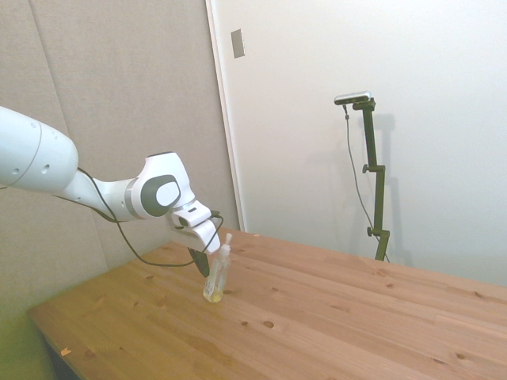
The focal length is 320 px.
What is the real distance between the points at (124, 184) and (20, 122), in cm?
25.9
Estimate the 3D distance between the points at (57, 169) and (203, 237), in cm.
33.8
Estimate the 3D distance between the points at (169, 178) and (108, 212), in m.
0.155
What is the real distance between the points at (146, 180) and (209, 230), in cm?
18.4
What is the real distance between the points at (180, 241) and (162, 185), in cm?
22.3
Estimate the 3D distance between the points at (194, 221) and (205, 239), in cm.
5.0
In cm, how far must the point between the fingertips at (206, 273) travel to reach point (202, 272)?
1.6
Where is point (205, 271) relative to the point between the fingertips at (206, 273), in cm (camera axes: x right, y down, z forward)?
0.0, -1.0, -1.4
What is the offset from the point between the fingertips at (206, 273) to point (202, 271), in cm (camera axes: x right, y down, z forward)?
-0.8, -0.8, -1.4
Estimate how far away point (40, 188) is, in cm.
49.6
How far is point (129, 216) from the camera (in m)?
0.687
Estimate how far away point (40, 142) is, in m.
0.466
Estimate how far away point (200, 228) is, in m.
0.731
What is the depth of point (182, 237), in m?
0.819
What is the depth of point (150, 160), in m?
0.714
